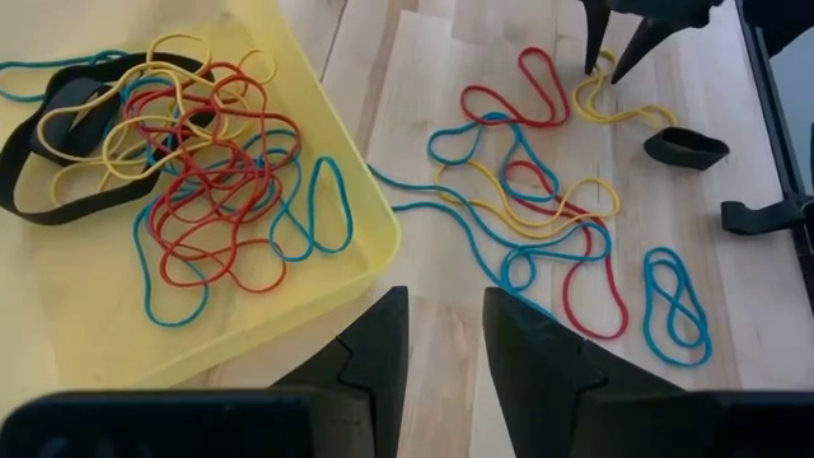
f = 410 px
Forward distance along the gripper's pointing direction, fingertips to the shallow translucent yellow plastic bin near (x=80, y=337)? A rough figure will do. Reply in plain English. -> Only counting the approach direction, the shallow translucent yellow plastic bin is forward of the fingertip plane by 3 inches.
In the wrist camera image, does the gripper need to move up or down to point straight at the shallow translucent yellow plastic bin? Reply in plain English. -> To aim directly at the shallow translucent yellow plastic bin, the end effector must shift, in its own camera frame, down.
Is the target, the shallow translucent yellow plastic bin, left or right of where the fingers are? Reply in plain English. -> With respect to the fingers, the shallow translucent yellow plastic bin is located on the left.
